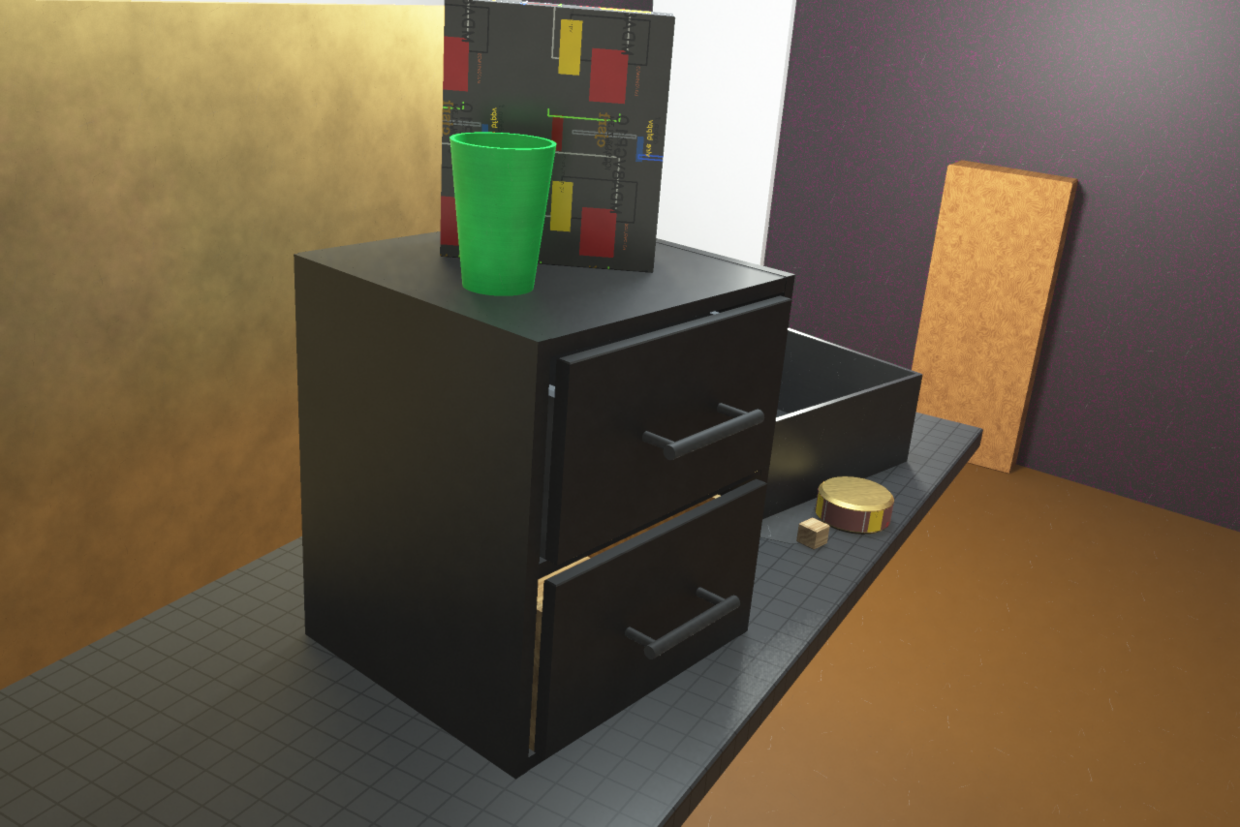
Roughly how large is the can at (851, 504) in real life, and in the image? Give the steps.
Actual size ≈ 8.2 cm
Endpoints: (816, 499), (891, 511)
Apparent size = √((891 - 816)² + (511 - 499)²) = 76 px
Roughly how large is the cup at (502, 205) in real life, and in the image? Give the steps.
Actual size ≈ 12.3 cm
Endpoints: (502, 133), (502, 295)
Apparent size = 295 - 133 = 162 px
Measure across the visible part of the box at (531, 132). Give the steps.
Actual size ≈ 17.0 cm
Endpoints: (442, 125), (664, 143)
Apparent size = √((664 - 442)² + (143 - 125)²) = 223 px
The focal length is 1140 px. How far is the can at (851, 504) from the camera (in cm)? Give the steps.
Distance = focal length × actual size / apparent size = 1140 × 8.2 / 76 = 123.0 cm
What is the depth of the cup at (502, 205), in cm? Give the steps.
Distance = focal length × actual size / apparent size = 1140 × 12.3 / 162 = 86.6 cm
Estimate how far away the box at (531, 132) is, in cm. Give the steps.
Distance = focal length × actual size / apparent size = 1140 × 17.0 / 223 = 86.9 cm
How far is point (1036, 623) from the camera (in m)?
2.68
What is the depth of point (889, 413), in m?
1.41
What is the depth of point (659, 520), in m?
0.90
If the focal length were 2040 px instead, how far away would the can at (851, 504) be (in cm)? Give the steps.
Distance = focal length × actual size / apparent size = 2040 × 8.2 / 76 = 220.1 cm
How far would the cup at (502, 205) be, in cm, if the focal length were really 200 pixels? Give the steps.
Distance = focal length × actual size / apparent size = 200 × 12.3 / 162 = 15.2 cm
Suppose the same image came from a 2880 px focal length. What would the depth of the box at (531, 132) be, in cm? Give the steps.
Distance = focal length × actual size / apparent size = 2880 × 17.0 / 223 = 219.6 cm
